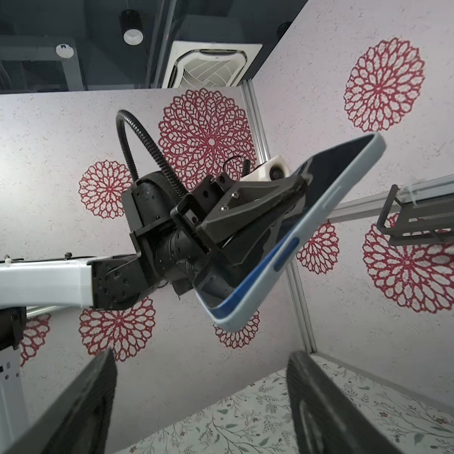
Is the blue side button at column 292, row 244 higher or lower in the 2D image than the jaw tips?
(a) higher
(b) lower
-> (a) higher
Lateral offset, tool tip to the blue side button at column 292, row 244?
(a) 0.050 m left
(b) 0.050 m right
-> (b) 0.050 m right
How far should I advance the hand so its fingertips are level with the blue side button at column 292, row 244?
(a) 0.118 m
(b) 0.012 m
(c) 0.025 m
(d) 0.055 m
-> (d) 0.055 m
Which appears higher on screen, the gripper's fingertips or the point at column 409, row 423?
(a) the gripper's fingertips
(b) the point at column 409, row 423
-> (a) the gripper's fingertips
